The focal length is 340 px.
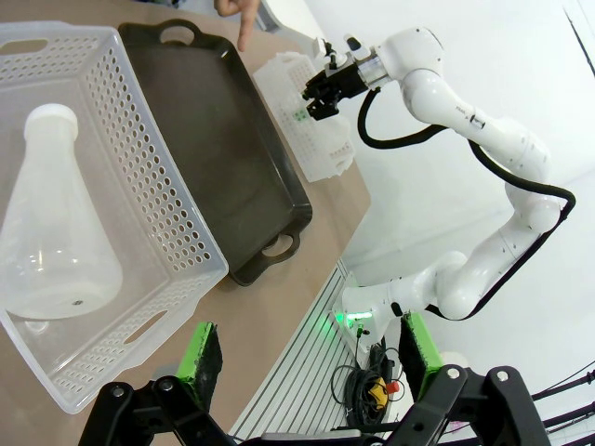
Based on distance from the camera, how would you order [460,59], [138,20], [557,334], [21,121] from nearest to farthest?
[21,121]
[138,20]
[460,59]
[557,334]

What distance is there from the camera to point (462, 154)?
153.8 cm

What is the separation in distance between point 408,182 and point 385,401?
1164mm

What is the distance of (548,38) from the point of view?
1.023 metres

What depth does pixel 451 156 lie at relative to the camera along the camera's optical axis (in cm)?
156.3

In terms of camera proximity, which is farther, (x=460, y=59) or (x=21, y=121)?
(x=460, y=59)

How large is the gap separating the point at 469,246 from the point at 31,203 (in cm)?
199.7

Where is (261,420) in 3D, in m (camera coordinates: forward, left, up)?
(0.585, 0.069, -0.379)

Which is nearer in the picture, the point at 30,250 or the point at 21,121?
the point at 30,250

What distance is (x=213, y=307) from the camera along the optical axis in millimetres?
390

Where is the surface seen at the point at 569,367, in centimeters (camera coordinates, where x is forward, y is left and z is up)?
(143.4, -167.0, -85.6)

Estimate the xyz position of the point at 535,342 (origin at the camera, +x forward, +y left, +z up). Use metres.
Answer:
(1.507, -1.366, -0.658)

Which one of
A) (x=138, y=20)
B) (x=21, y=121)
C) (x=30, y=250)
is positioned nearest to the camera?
(x=30, y=250)

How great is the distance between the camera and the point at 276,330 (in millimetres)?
478

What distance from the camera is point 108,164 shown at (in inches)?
12.37

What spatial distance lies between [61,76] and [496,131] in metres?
0.683

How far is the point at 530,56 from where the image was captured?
3.634 feet

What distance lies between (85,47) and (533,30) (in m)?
1.639

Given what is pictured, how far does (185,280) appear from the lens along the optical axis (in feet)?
1.110

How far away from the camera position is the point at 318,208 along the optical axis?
0.727 meters

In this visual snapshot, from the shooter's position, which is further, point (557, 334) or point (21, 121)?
point (557, 334)

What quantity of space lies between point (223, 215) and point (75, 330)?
256mm

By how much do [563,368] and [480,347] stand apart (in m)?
0.635
